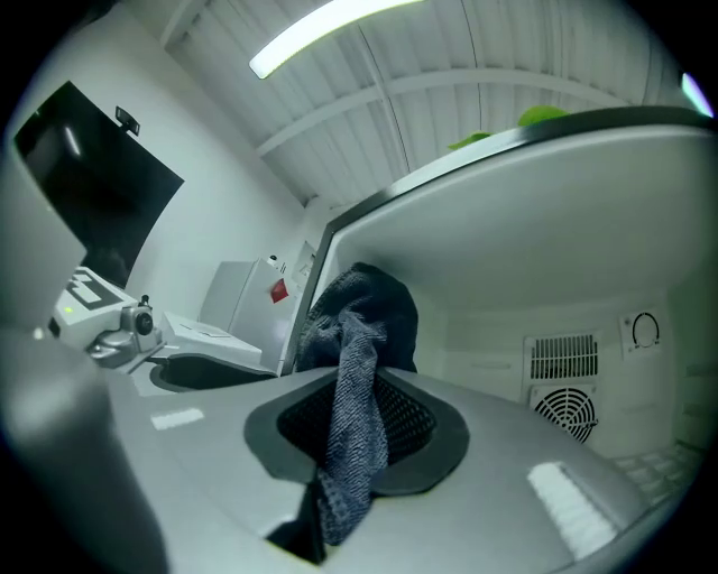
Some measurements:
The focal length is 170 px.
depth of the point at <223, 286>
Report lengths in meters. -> about 1.071 meters
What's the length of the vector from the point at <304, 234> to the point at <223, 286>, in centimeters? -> about 121.8 centimeters
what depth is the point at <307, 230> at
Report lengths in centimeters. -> about 211.6 centimeters
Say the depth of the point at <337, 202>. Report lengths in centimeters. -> about 234.5 centimeters
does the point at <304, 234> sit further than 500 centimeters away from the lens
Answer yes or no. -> no
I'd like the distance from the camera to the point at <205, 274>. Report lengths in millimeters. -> about 1128 millimeters
